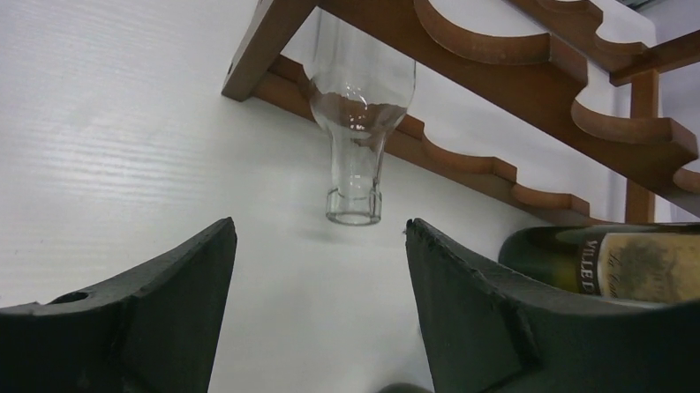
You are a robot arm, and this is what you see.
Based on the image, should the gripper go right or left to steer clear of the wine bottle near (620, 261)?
Left.
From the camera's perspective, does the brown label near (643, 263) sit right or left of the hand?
Right.
